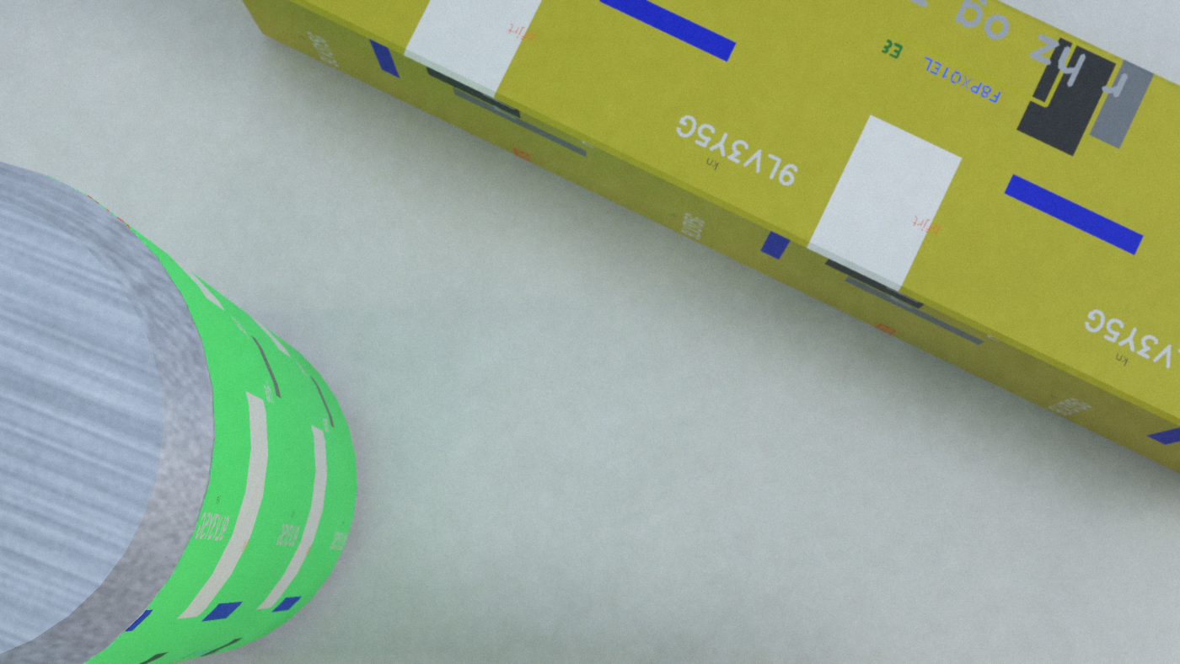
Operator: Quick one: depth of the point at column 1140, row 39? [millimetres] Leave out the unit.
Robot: 341
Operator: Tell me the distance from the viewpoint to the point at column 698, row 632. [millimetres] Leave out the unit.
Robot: 330
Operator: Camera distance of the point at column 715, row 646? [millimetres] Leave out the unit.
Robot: 330
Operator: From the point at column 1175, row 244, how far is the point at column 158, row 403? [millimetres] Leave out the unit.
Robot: 157
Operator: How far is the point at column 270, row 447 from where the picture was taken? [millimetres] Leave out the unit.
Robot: 240
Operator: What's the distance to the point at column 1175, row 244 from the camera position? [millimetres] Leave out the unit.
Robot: 298
